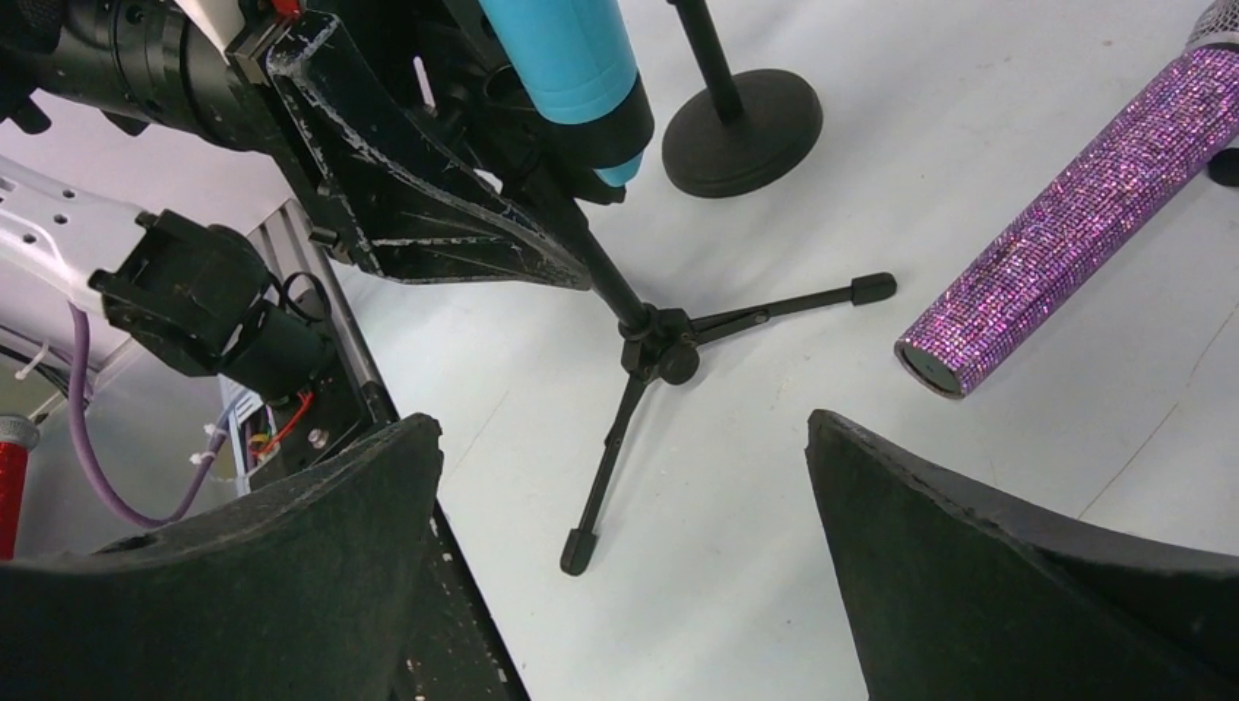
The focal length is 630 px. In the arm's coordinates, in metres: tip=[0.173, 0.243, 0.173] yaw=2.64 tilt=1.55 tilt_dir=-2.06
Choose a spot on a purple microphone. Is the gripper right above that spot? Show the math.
Purple microphone: at (1176, 124)
Going straight down, the gripper lands at: (788, 606)
Gap right in the picture ≈ 0.200 m
Gap up in the picture ≈ 0.159 m
Picture right, in the arm's axes = (cos(yaw), sin(yaw)) = (cos(2.64), sin(2.64)) = (-0.877, 0.481)
Picture up, in the arm's axes = (-sin(yaw), cos(yaw)) = (-0.481, -0.877)
Move = gap right × picture right + gap up × picture up = 0.200 × (-0.877, 0.481) + 0.159 × (-0.481, -0.877) = (-0.252, -0.043) m
Goal = tip + move = (0.173, 0.243) + (-0.252, -0.043) = (-0.079, 0.200) m
Length of the move = √((-0.252)² + (-0.043)²) = 0.256 m
Lined up (within 0.02 m)? 0.256 ≥ 0.02, so no
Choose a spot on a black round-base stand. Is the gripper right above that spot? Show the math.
Black round-base stand: at (745, 127)
Going straight down, the gripper lands at: (788, 606)
Gap right in the picture ≈ 0.025 m (measured in the arm's xy plane; from this camera angle, the point appears left of the landing spot)
Gap up in the picture ≈ 0.291 m
Picture right, in the arm's axes = (cos(yaw), sin(yaw)) = (cos(2.64), sin(2.64)) = (-0.877, 0.481)
Picture up, in the arm's axes = (-sin(yaw), cos(yaw)) = (-0.481, -0.877)
Move = gap right × picture right + gap up × picture up = 0.025 × (-0.877, 0.481) + 0.291 × (-0.481, -0.877) = (-0.162, -0.243) m
Goal = tip + move = (0.173, 0.243) + (-0.162, -0.243) = (0.011, 0.000) m
Length of the move = √((-0.162)² + (-0.243)²) = 0.292 m
Lined up (within 0.02 m)? 0.292 ≥ 0.02, so no
